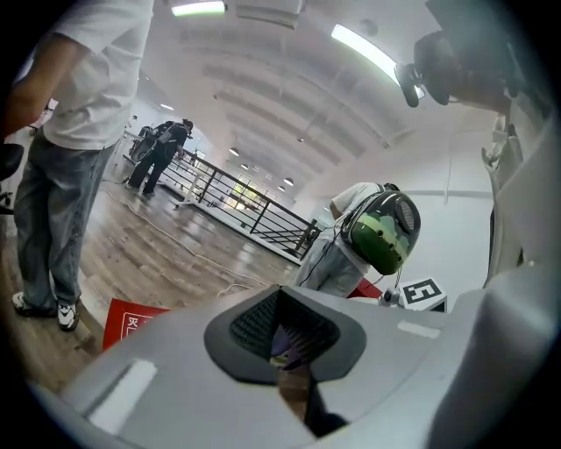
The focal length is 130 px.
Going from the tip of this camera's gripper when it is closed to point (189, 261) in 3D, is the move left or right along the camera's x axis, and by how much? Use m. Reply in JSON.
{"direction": "left", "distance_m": 0.946}

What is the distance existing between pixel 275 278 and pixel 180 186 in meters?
3.05

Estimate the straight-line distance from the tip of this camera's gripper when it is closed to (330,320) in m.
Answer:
0.06

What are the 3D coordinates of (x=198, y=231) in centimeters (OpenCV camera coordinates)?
(-128.0, 13.7, 190.4)

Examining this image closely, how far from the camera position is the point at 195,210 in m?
2.58

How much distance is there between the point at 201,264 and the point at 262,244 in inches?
69.59

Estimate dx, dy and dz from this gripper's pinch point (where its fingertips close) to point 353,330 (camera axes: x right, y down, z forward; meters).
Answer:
(0.026, -0.003, -0.063)

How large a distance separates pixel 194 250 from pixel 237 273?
1.982 ft

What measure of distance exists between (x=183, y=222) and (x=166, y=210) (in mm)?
386

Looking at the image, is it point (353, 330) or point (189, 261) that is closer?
point (353, 330)

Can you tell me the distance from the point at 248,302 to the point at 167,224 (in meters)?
2.06

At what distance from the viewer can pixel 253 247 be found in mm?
2683

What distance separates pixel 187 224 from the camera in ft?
5.97

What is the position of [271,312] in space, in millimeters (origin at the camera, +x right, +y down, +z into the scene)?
(-6, 70, 91)

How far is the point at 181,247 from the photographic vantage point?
129.6 cm

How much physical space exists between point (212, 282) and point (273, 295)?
1.35 metres

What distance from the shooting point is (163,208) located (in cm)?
174.9

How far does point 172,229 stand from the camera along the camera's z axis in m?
1.47

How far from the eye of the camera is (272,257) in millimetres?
2754

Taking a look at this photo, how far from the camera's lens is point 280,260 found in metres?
2.83

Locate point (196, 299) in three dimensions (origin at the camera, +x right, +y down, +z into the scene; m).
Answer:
(-0.659, 0.615, 0.867)

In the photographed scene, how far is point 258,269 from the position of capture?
1932mm

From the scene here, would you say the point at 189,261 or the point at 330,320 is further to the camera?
the point at 189,261
